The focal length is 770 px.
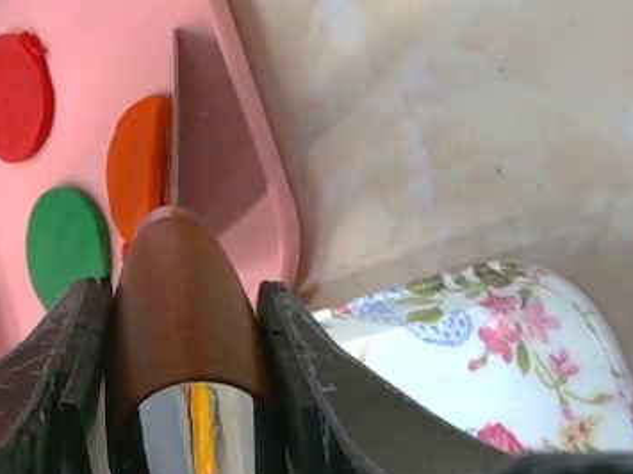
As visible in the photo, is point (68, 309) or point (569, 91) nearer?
point (68, 309)

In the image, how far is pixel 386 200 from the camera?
0.215 metres

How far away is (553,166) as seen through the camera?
18.4 centimetres

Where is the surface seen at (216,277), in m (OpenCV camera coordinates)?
(-0.017, 0.007, 0.129)

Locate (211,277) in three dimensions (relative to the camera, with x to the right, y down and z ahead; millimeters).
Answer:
(-18, 7, 129)

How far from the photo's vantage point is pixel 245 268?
251 mm

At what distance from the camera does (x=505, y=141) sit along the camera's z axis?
0.191 metres

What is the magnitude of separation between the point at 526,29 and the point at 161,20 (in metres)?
0.134

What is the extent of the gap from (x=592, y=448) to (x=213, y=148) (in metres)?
0.141

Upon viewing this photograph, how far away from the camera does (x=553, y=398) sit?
19.1cm

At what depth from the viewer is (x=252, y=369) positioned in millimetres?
111

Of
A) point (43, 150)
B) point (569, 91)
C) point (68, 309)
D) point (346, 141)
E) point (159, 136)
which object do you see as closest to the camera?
point (68, 309)

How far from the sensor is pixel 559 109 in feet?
0.595

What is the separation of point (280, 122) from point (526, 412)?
0.106 metres

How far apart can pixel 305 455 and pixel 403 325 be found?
144mm

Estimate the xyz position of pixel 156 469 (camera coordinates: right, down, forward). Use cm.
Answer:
(-2.1, 3.0, 10.0)

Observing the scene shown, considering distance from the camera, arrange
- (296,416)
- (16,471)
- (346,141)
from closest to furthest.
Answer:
(16,471), (296,416), (346,141)

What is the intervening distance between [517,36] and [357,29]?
0.047 meters

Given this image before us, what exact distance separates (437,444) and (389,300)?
124mm

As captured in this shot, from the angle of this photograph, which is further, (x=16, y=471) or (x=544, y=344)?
(x=544, y=344)

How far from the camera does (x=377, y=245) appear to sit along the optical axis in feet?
0.719

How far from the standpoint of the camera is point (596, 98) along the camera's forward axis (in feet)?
0.577

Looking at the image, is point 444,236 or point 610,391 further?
point 444,236
